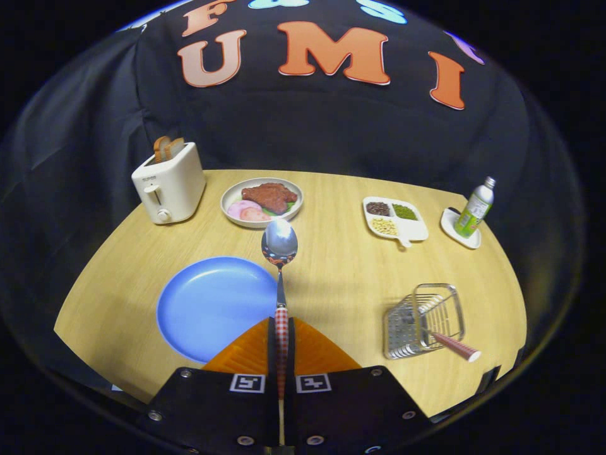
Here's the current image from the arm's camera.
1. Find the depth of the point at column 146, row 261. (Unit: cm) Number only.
34.3
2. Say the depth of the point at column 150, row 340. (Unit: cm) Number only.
21.1
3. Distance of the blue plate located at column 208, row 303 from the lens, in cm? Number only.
28.1
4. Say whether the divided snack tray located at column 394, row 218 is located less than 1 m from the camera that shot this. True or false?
True
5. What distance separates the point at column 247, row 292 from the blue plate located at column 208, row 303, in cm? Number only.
6.7
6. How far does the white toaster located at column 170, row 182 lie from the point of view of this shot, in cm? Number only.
36.8
